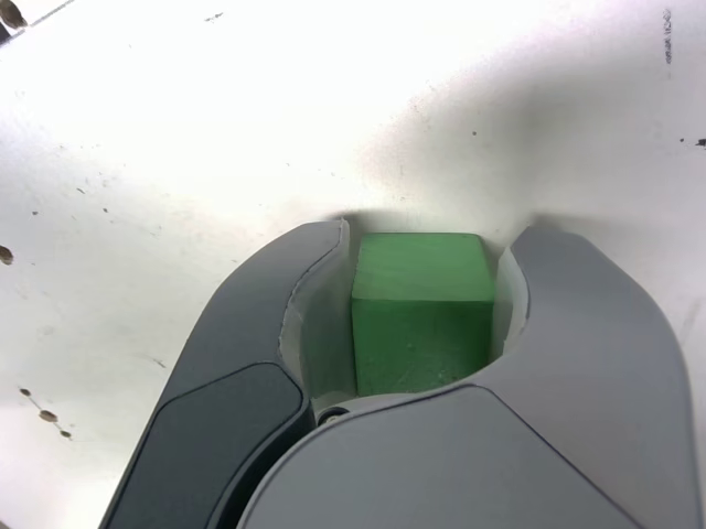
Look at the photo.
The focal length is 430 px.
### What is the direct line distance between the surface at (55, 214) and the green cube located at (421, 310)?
15.5 cm

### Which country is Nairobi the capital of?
Kenya

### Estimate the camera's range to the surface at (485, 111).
12.6 cm

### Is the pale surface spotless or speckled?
Speckled

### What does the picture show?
A grey gripper has its jaws around a green block over a pale, marked surface.

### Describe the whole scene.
A grey robotic gripper holds a green block between its two jaws. Beneath it is a pale, brightly lit surface with scattered dark specks and scuffs. A few brown spots show along the left side.

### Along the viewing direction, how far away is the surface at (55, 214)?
17.4 cm

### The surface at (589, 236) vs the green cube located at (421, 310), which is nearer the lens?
the green cube located at (421, 310)

